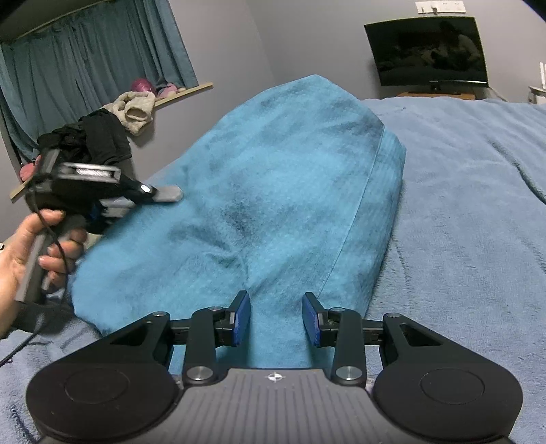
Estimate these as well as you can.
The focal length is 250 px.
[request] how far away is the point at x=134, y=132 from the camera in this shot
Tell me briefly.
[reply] The point at x=134, y=132 sits 138.2 cm from the camera.
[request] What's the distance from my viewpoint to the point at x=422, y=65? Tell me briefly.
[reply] The point at x=422, y=65 lies at roughly 110.5 cm from the camera.
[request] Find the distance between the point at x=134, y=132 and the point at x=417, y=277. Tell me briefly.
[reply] Between the point at x=134, y=132 and the point at x=417, y=277, the distance is 174.3 cm.
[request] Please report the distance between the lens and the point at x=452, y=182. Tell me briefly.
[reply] The distance between the lens and the point at x=452, y=182 is 29.9 cm.
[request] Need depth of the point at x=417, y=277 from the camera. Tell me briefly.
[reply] From the viewpoint of this photo, the point at x=417, y=277 is 21.1 cm away.
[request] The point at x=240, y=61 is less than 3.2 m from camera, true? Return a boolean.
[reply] true
